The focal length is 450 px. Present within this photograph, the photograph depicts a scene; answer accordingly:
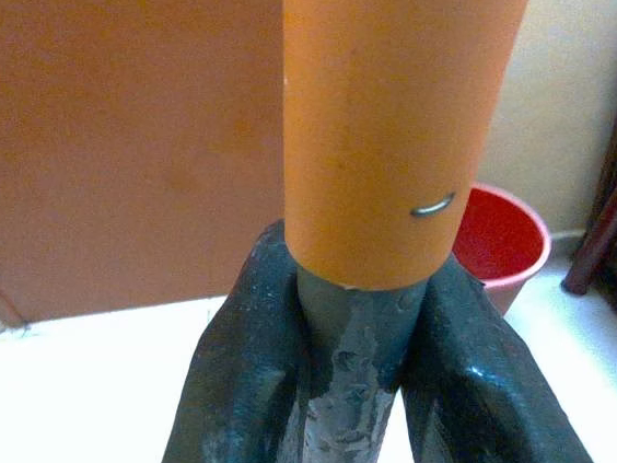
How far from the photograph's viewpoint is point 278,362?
61 mm

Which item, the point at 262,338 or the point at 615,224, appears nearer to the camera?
the point at 262,338

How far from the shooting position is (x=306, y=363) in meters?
0.07

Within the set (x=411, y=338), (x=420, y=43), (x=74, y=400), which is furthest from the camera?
(x=74, y=400)

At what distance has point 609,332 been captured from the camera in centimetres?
91.3

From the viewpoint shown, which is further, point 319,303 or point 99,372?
point 99,372

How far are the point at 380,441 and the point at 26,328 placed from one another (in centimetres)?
107.4

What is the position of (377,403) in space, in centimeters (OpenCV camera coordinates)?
(1.2, 3.0, 7.9)

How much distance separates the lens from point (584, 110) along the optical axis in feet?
2.75

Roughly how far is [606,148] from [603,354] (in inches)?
16.07

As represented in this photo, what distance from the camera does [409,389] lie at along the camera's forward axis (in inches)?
2.97

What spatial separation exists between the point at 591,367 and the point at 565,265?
10.10 inches

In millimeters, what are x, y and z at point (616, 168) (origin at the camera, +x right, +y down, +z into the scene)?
(579, -120, 829)

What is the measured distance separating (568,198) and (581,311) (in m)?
0.25

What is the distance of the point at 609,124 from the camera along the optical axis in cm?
85.4

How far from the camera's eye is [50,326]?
0.95m

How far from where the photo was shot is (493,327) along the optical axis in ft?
0.21

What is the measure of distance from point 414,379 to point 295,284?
0.082 ft

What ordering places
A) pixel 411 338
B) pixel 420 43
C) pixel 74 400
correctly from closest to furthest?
1. pixel 420 43
2. pixel 411 338
3. pixel 74 400

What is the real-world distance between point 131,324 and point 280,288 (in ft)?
3.19

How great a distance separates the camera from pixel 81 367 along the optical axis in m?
0.89

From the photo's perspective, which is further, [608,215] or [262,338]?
[608,215]

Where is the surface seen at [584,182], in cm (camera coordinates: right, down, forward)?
(60.0, -10.7, 95.9)
